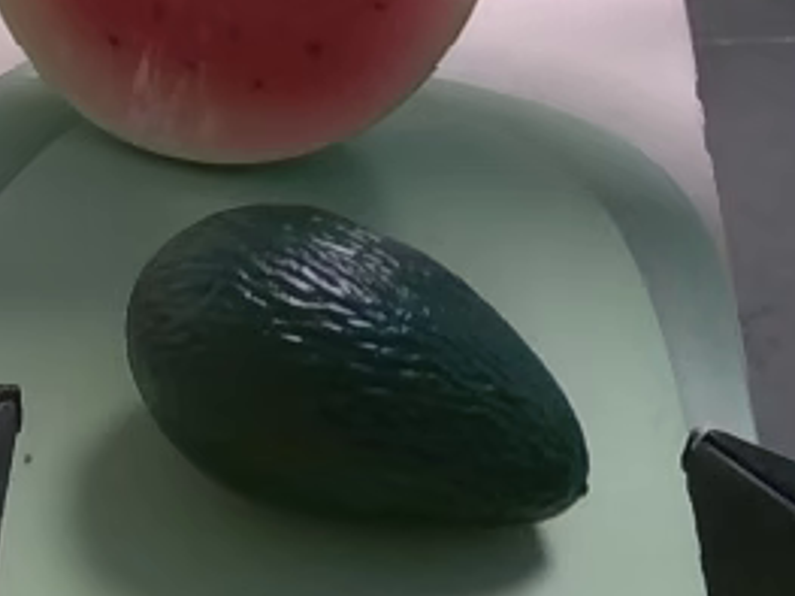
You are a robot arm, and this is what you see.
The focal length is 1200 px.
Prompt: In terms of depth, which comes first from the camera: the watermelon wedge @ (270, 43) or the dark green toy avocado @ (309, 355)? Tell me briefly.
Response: The dark green toy avocado, I think.

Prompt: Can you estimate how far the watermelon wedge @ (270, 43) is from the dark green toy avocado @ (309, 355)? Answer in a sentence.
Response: The distance is about 4.2 in.

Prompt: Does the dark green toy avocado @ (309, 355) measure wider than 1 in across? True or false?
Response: true

